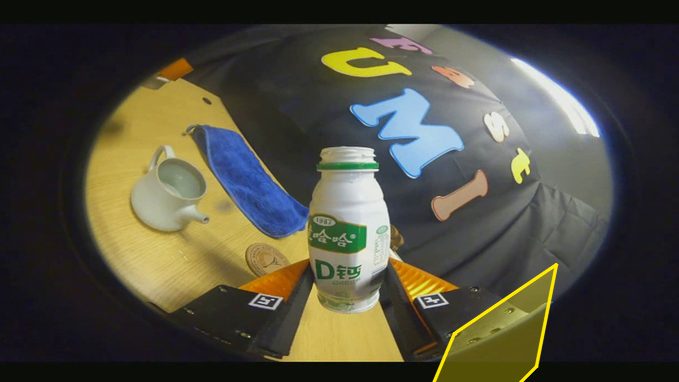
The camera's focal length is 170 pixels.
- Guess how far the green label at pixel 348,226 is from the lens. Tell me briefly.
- Roughly 9.5 cm.
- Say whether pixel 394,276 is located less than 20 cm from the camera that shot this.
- yes
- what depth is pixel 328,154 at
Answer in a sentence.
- That's 10.4 cm.
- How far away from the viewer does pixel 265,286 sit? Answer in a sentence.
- It's 8.4 cm away.
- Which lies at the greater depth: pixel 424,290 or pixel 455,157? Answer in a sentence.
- Pixel 455,157 is more distant.
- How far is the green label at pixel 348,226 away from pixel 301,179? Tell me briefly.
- Around 44.1 cm.
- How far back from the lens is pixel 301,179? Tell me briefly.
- 51.3 cm or so.
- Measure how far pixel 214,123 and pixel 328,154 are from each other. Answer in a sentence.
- It's about 51.1 cm.
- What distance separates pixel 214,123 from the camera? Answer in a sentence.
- It's about 35.4 cm away.
